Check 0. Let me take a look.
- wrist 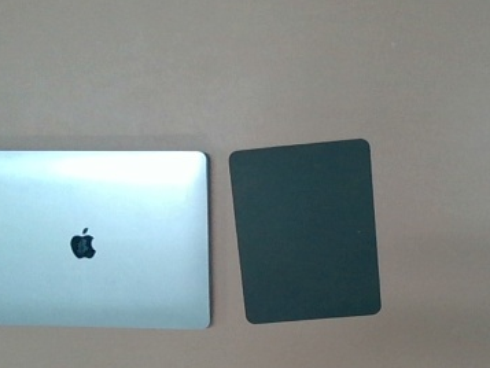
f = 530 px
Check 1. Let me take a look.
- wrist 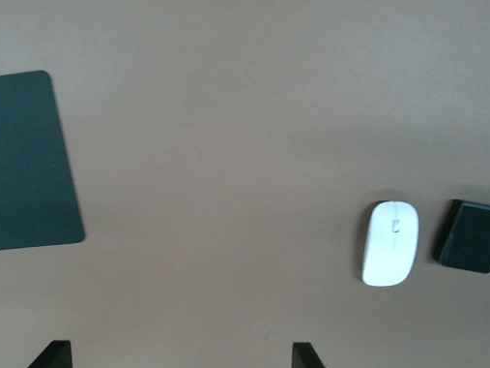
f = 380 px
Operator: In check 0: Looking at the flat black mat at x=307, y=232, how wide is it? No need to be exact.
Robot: Somewhere near 16 cm.
